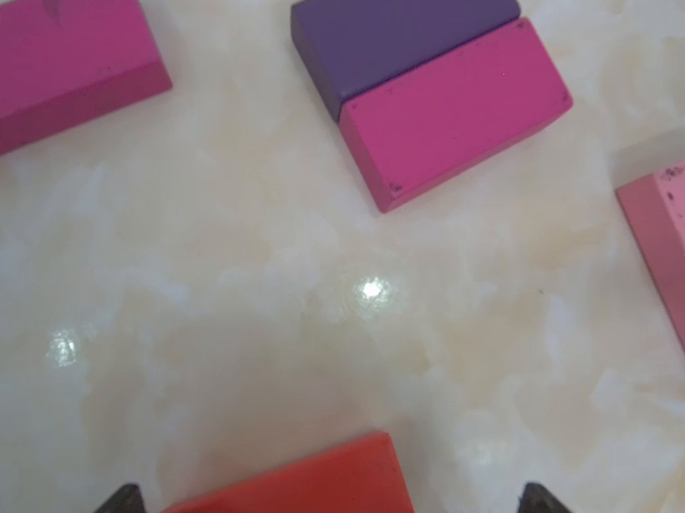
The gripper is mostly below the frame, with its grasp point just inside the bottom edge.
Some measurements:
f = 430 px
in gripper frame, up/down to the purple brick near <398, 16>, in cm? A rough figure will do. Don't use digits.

nine centimetres up

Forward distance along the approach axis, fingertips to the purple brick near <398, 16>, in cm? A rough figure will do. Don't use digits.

seven centimetres

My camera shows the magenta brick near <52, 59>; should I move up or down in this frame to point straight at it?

up

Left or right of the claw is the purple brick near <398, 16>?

right

